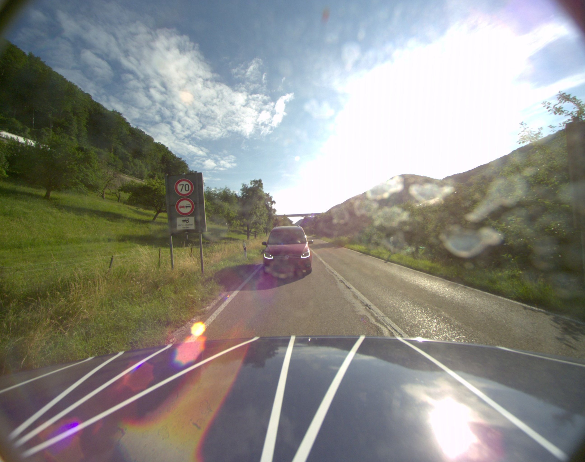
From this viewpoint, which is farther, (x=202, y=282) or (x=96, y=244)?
(x=96, y=244)

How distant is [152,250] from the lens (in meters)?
15.6

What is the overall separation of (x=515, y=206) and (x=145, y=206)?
33.9m

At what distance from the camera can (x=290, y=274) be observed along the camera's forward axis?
7234 mm

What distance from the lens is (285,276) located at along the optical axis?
25.0 ft

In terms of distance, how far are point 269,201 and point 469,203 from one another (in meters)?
38.5

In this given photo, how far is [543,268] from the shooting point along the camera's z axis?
531cm

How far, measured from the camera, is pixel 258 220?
27.8m

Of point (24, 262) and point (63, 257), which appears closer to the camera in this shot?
point (24, 262)

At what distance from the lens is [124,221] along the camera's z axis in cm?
2260

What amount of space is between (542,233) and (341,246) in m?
15.2

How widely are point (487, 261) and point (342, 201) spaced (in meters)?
22.9

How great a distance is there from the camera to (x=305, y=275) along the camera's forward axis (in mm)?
7661

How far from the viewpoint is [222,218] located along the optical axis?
33290 millimetres

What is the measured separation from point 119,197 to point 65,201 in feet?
160

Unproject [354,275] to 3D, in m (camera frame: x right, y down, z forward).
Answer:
(2.18, 1.53, 7.40)

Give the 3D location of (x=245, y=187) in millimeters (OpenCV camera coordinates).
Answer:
(-6634, -6331, 28148)

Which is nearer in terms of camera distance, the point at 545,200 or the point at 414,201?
the point at 545,200

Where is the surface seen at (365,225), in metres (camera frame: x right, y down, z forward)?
(9.27, -1.03, 26.47)

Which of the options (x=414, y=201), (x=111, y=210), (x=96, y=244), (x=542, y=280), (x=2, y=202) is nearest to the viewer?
(x=542, y=280)

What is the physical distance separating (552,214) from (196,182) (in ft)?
31.6

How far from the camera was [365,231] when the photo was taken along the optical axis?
1072 inches

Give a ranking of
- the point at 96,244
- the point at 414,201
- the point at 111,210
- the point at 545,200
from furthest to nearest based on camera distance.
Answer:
the point at 414,201, the point at 111,210, the point at 96,244, the point at 545,200
